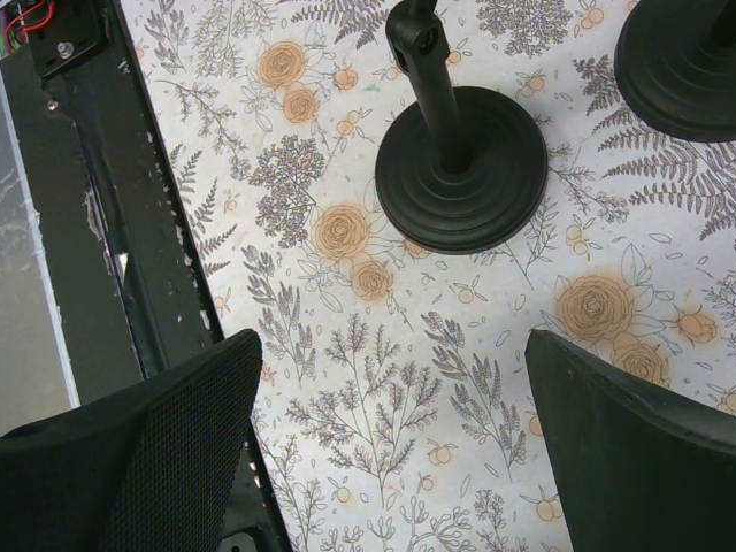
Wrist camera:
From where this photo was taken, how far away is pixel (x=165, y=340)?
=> 37.3 centimeters.
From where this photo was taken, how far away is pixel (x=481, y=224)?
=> 30.5 centimeters.
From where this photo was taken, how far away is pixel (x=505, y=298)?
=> 30.7 centimeters.
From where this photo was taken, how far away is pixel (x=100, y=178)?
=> 41.9 centimeters.
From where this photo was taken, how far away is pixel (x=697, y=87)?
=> 28.1 centimeters.
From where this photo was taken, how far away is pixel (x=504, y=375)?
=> 29.9 centimeters.
